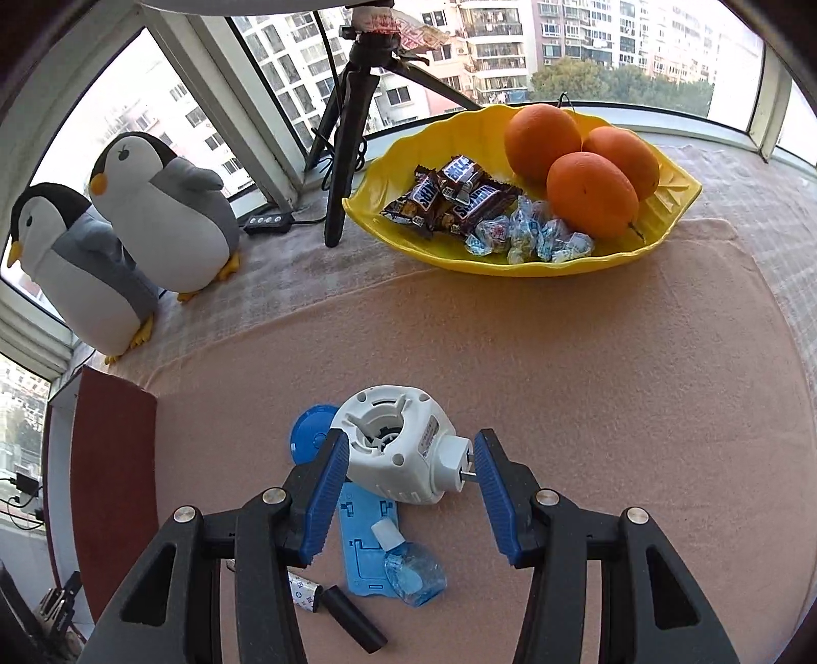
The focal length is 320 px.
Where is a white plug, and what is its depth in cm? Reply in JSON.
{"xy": [407, 452], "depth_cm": 13.3}
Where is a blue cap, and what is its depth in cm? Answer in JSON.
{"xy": [313, 425], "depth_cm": 19.4}
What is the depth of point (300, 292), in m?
0.26
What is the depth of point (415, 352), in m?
0.21
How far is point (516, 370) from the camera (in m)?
0.19
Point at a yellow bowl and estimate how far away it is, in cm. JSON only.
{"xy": [472, 135], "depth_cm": 25.0}
